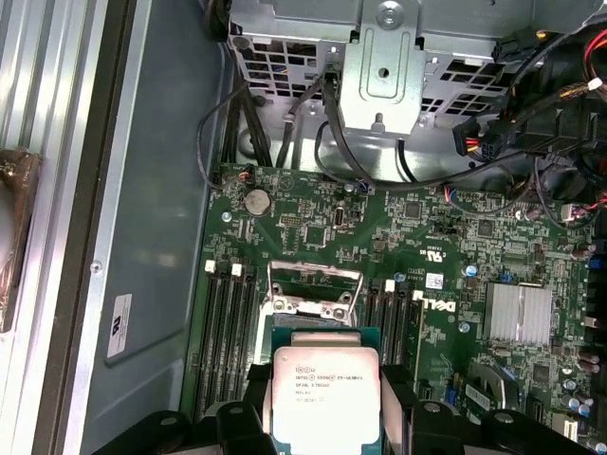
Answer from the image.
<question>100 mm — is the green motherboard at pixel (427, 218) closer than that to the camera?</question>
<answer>No</answer>
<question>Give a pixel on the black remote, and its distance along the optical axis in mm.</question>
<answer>I can't spot any black remote.</answer>
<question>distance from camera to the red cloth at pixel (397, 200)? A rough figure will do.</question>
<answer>No red cloth in view, so I can't say.</answer>
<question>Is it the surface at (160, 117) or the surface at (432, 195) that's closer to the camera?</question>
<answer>The surface at (160, 117)</answer>
